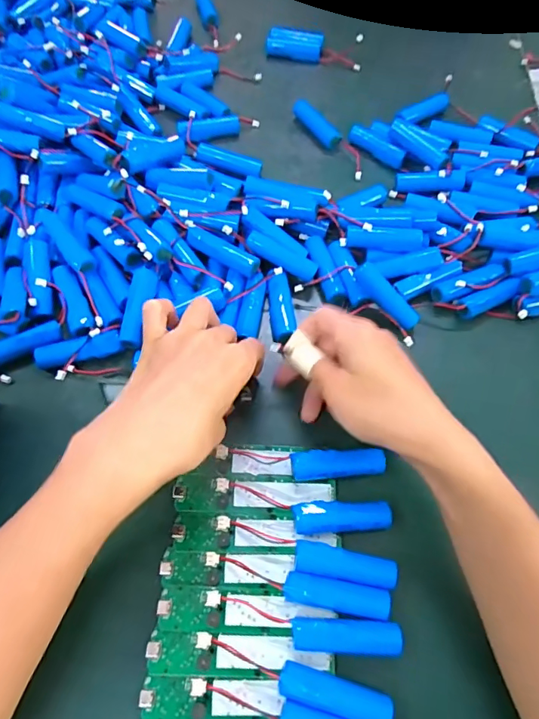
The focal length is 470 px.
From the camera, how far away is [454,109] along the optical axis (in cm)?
53.9

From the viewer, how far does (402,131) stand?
1.635ft

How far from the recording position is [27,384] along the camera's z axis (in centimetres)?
38.6

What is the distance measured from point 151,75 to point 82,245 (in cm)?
26.3

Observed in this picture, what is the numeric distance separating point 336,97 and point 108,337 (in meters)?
0.400

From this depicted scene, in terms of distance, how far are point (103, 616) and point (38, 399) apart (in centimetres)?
17.1

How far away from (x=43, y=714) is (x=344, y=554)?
21.3 cm

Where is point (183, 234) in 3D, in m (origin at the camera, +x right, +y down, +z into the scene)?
(-0.075, -0.109, 0.413)

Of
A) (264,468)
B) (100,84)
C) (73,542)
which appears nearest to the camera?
(73,542)

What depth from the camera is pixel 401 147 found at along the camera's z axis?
0.496 metres

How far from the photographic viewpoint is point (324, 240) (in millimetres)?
444

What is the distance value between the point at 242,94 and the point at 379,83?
167 millimetres

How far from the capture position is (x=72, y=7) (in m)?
0.581

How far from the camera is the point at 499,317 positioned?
0.420 metres

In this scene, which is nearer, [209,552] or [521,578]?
[521,578]

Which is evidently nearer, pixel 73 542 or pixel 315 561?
pixel 73 542

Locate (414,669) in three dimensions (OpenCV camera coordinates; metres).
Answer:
(0.091, 0.195, 0.299)

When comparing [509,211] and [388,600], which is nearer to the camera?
[388,600]

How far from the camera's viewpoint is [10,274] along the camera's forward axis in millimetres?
414

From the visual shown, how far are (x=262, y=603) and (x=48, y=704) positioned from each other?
0.147m

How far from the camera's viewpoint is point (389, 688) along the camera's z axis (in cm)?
29.8

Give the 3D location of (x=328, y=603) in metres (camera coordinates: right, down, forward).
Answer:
(0.037, 0.154, 0.300)

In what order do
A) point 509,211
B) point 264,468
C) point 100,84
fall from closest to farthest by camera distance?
point 264,468, point 509,211, point 100,84
